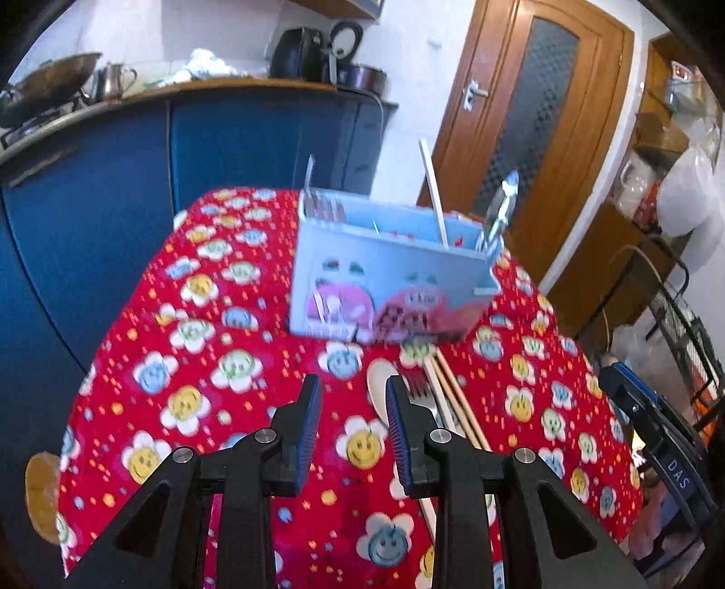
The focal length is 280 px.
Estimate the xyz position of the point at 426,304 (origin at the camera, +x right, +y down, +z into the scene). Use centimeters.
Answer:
(5.7, -0.5, 22.3)

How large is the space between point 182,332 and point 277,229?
0.21 metres

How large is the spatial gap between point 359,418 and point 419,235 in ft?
0.56

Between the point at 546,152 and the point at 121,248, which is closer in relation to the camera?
the point at 121,248

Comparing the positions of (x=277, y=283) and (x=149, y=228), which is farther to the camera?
(x=149, y=228)

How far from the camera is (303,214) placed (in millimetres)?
179

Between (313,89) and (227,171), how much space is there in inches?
15.69

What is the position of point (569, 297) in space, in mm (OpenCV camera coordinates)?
(1088, -65, 1123)

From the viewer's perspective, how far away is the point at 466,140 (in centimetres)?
115.4

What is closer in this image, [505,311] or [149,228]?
[505,311]

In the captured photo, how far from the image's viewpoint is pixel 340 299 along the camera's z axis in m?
0.21

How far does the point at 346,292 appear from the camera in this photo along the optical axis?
209 mm

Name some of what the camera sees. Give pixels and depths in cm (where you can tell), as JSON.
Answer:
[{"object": "metal spoon", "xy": [501, 213], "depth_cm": 23.6}, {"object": "red flowered tablecloth", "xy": [236, 254], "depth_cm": 30.7}, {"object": "light blue organizer box", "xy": [385, 277], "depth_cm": 20.4}, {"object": "pale wooden spoon", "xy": [379, 381]}, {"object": "metal fork", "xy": [419, 390], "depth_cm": 21.8}, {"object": "white stick", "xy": [434, 190], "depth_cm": 23.0}]

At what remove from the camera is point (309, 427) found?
8.9 centimetres

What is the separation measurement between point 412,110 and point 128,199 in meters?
1.39

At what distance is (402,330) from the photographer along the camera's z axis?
0.812ft

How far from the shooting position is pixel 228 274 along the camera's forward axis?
0.28 m

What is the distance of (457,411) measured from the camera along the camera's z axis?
0.21 m
